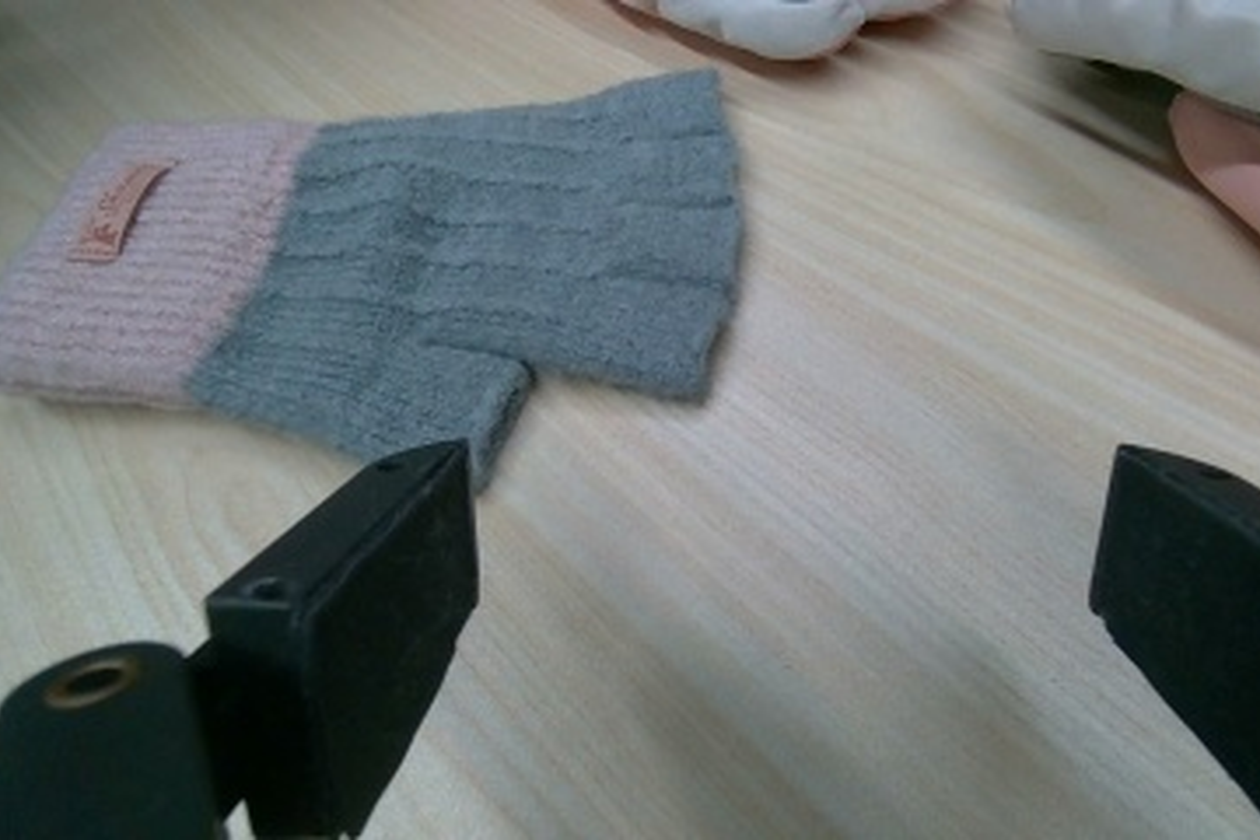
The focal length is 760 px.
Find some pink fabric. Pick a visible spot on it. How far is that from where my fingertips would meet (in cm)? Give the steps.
Where the fingertips would meet: pixel (769, 464), depth ≈ 11.2 cm
Pink fabric: pixel (96, 330), depth ≈ 15.4 cm
Forward = object depth − fingertip depth = 15.4 − 11.2 = 4.2 cm
Right of the fingertips ≈ -13.4 cm
Down from the fingertips ≈ -2.5 cm
Straight-line distance = √(forward² + right² + down²) = √(4.2² + (-13.4)² + (-2.5)²) = 14.3 cm
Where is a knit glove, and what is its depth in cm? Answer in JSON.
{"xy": [316, 281], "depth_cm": 16.0}
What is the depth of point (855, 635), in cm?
12.6
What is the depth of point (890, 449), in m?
0.142
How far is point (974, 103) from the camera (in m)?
0.187
